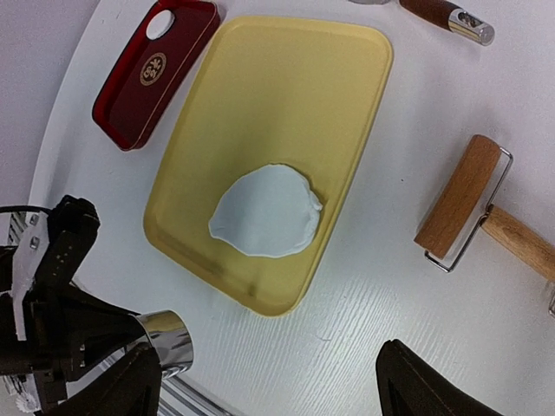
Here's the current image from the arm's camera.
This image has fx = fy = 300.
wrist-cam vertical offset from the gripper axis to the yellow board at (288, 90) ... up: 7 cm
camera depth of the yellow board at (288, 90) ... 30 cm
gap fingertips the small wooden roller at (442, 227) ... 17 cm
